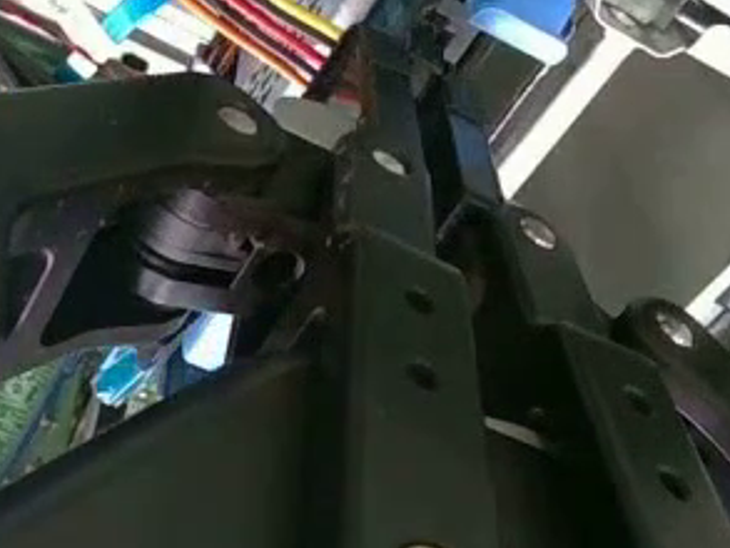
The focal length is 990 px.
Checking: how far is the point at (302, 374) from my camera right now? (in inches) Reply in plain English.
Its depth is about 3.4 inches.
Which lies at the greater depth: the point at (511, 75) or the point at (556, 290)? Reply in plain English.
The point at (511, 75) is farther.
Is the point at (342, 325) more in the foreground than the point at (247, 300)?
yes
From where this photo was taken, how far away is the point at (123, 250)? (in inches) Reply in plain English.
Looks like 4.2 inches.
Work out how far the point at (484, 447) is from the camera's viewpoint. (in inches) Reply in plain English.
The camera is 3.1 inches from the point at (484, 447).
Say how far the point at (556, 290) is from the point at (247, 300). (in inches) Reply in plain English.
It comes to 1.4 inches.
